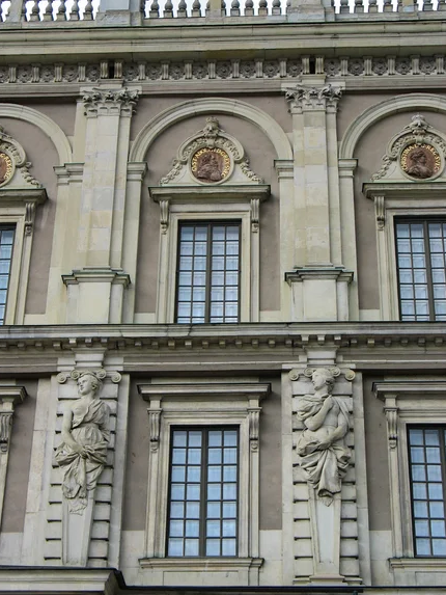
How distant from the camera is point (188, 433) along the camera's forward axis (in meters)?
24.4

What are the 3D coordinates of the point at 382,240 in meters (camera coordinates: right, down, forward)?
(3.33, -1.19, 26.46)

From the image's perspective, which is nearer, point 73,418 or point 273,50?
point 73,418

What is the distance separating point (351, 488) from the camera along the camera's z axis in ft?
76.0

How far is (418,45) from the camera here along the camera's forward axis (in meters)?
28.3

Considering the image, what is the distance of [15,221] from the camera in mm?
27154

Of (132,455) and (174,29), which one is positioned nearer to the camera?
(132,455)

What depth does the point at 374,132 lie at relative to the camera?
91.7 feet

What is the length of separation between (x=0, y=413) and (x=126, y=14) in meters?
10.3

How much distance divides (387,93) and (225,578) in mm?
11686

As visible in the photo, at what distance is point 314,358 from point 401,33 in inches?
329

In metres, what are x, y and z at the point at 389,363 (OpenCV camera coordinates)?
(3.24, 1.29, 24.59)

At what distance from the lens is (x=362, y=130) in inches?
1095

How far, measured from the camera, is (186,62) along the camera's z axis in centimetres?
2877

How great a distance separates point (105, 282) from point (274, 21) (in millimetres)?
7830

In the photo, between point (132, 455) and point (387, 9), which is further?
point (387, 9)

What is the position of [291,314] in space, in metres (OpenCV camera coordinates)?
(1.38, 0.33, 25.35)

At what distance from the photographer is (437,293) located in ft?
85.3

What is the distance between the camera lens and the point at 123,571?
899 inches

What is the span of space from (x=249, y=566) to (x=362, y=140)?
33.0ft

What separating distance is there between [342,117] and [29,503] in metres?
10.9
